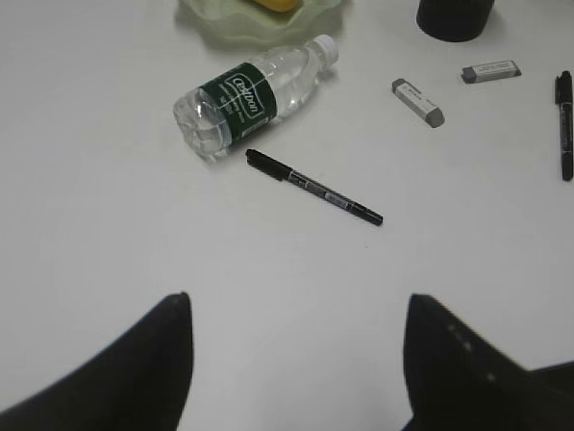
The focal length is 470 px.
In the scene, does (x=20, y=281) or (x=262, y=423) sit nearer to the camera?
(x=262, y=423)

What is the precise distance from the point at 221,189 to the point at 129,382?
350 millimetres

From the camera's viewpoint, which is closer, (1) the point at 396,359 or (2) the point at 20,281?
(1) the point at 396,359

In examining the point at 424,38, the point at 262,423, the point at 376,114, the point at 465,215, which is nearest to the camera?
the point at 262,423

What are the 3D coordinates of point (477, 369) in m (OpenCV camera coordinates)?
(0.033, 0.027, 0.083)

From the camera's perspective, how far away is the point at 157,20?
0.554m

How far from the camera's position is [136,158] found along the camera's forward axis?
0.445m

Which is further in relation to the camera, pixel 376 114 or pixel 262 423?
pixel 376 114

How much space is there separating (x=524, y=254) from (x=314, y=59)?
258 mm

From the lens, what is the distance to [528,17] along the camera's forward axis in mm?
552

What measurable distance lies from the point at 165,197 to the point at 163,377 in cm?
33.6

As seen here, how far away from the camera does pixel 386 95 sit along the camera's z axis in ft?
1.594

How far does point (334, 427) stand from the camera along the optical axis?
1.055ft

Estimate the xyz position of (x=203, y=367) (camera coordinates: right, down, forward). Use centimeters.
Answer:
(-6.0, 10.9, 34.2)

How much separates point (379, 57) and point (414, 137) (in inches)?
4.67

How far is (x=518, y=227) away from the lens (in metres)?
0.402

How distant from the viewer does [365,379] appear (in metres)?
0.338

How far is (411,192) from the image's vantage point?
0.421 meters

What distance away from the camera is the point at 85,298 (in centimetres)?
37.1

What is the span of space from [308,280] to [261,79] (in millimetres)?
185

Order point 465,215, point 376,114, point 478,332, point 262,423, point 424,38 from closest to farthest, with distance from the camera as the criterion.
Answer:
point 262,423 < point 478,332 < point 465,215 < point 376,114 < point 424,38

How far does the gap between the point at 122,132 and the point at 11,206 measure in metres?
0.118

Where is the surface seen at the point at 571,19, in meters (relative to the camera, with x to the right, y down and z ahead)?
(0.332, -0.228, 0.550)
